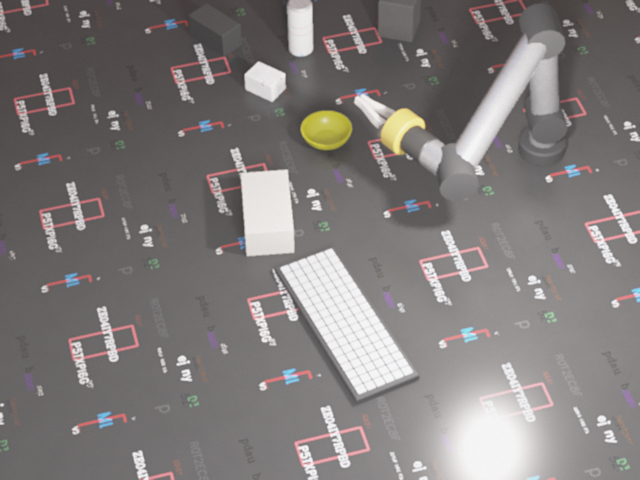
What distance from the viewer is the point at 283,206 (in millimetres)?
3155

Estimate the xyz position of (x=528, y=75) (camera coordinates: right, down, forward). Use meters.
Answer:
(0.400, -0.315, 3.065)

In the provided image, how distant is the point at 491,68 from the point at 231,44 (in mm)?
578

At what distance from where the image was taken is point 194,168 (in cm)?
332.4

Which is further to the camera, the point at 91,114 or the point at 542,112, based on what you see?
the point at 91,114

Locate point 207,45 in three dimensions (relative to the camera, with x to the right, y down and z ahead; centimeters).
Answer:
(-25.2, -43.5, 357.6)

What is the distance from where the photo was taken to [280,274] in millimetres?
3106

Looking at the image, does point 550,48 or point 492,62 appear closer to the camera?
point 550,48

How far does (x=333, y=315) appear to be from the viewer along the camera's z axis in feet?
9.94

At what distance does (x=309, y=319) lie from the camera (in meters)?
3.03

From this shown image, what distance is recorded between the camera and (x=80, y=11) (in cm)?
367.0

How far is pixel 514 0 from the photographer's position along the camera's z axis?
3.67 m

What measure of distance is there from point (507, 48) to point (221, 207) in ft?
2.56

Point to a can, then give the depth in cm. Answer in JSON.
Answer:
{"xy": [300, 27], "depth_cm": 348.7}

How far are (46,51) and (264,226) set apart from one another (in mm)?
788

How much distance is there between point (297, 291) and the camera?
3.07 metres

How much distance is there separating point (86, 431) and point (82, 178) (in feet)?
2.11
